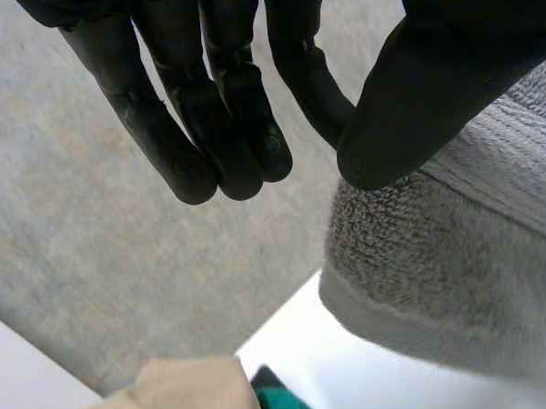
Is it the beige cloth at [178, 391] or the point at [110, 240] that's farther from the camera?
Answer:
point at [110, 240]
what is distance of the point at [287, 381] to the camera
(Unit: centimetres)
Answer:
47.8
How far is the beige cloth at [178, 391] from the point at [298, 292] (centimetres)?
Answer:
37.8
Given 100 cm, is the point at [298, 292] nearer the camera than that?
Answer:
yes
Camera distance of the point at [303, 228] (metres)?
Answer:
0.651
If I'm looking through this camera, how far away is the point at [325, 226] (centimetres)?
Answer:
65.9
